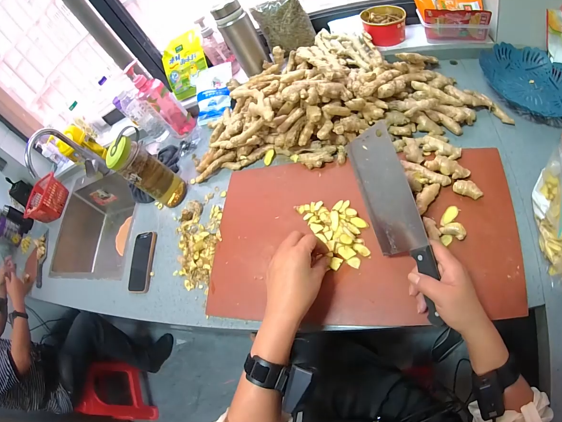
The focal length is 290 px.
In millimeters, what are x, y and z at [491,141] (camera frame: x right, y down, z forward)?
(387, -138, 432)

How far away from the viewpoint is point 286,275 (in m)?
0.374

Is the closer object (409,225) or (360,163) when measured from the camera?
(409,225)

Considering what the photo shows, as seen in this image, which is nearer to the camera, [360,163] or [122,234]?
[360,163]

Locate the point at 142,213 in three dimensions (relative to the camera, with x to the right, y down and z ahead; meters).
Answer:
(-0.376, 0.003, 0.728)

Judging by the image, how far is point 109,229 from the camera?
1.143m

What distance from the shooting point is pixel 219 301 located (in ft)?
1.643

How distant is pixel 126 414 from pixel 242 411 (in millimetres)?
1486

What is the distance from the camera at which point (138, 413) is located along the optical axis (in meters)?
1.259

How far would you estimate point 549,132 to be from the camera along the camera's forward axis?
1.273ft

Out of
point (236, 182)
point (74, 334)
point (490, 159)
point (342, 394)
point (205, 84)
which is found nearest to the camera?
point (490, 159)

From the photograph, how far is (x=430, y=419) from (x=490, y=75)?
0.735 meters

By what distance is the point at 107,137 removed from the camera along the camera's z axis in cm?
102.8

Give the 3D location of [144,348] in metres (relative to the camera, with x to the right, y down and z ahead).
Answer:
(-0.739, 0.693, 1.284)

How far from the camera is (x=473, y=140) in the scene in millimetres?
450

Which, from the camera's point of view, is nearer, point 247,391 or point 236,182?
point 247,391

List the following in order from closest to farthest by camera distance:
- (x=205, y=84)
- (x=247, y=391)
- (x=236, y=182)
1. (x=247, y=391)
2. (x=236, y=182)
3. (x=205, y=84)

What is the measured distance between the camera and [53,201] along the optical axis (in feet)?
3.355

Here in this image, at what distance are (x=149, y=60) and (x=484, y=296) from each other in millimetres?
1038

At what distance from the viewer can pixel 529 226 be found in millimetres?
344

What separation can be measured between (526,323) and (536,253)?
0.115 metres

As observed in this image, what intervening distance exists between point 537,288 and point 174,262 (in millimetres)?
687

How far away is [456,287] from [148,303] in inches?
23.52
